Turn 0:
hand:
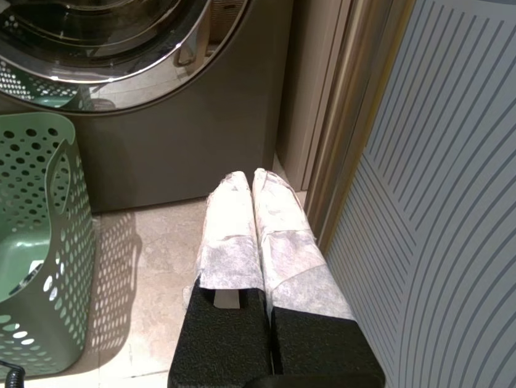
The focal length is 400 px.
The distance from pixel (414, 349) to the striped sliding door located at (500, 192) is 20.6 centimetres.
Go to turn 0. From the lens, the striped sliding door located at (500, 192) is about 28.7 centimetres away.
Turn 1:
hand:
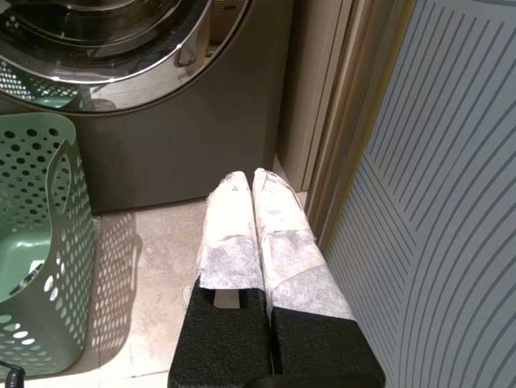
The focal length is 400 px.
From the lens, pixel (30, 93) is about 63.5 centimetres away.
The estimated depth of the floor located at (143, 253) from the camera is 84.5 centimetres.
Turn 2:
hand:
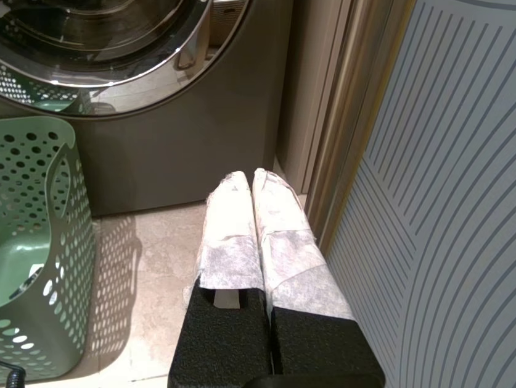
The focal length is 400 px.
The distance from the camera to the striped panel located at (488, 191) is 29.5 centimetres.
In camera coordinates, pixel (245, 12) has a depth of 64.0 centimetres.
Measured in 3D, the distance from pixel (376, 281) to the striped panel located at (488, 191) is 20.3 centimetres.
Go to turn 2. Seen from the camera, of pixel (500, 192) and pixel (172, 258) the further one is pixel (172, 258).
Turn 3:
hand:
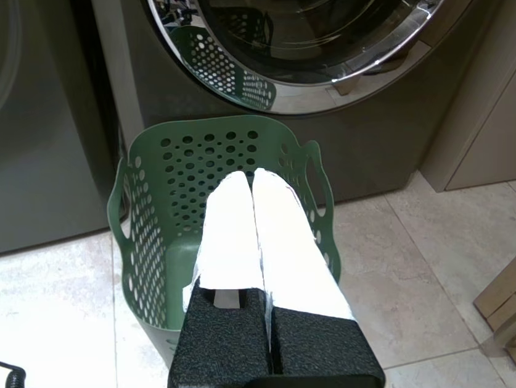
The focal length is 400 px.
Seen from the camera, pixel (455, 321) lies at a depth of 80.6 centimetres.
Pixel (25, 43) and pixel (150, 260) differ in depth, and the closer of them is pixel (25, 43).
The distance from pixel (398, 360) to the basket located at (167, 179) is 53.4 centimetres.
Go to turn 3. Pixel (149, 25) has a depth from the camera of 55.9 centimetres.
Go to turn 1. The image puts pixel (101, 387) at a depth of 65.5 centimetres.
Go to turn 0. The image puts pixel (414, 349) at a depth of 42.0 centimetres.
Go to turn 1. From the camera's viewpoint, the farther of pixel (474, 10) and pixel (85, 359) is pixel (85, 359).
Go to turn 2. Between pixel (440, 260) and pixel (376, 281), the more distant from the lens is pixel (376, 281).
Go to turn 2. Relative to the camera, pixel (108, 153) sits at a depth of 76.4 centimetres.
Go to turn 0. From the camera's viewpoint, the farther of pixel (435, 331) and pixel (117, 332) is pixel (117, 332).
